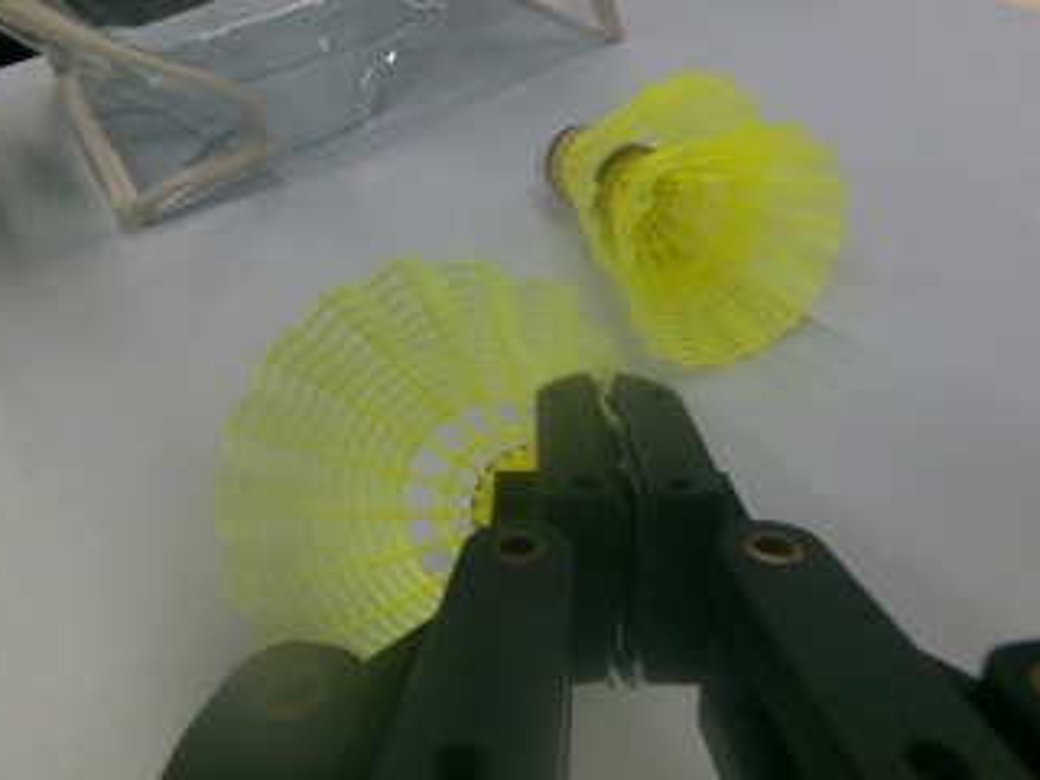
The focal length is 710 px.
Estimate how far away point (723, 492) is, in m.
0.081
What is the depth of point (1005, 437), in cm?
16.8
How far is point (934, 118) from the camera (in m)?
0.265
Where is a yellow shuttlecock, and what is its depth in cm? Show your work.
Position in the image: (703, 190)
Endpoints: (646, 90), (785, 329)
Span in pixels = sqrt((785 - 646)^2 + (329 - 90)^2) = 276 px
Real span ≈ 7.8 cm
Distance from the camera = focal length * real span / span in pixels = 710 * 7.8 / 276 = 20.1 cm
